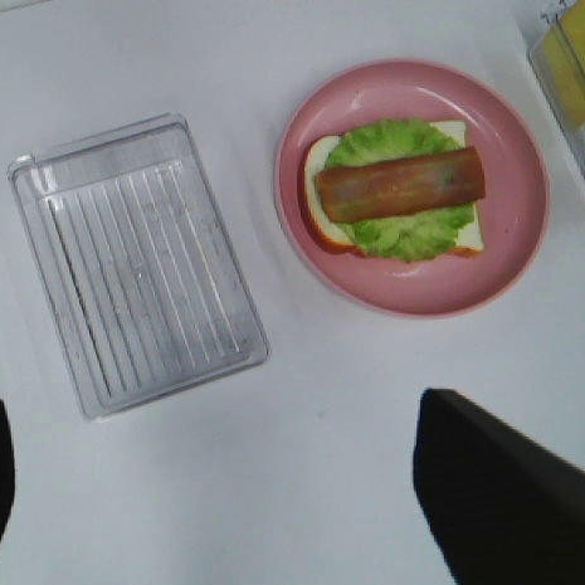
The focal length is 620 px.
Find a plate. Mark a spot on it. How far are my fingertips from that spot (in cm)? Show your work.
Where the fingertips would meet: pixel (210, 437), depth ≈ 12.1 cm
Plate: pixel (448, 283), depth ≈ 47.8 cm
Forward = object depth - fingertip depth = 47.8 - 12.1 = 35.7 cm
Right of the fingertips ≈ 18.2 cm
Down from the fingertips ≈ -2.5 cm
Total distance = √(forward² + right² + down²) = √(35.7² + 18.2² + (-2.5)²) = 40.1 cm
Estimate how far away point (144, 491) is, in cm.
44.0
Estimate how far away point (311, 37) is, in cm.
52.6
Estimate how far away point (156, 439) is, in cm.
44.9
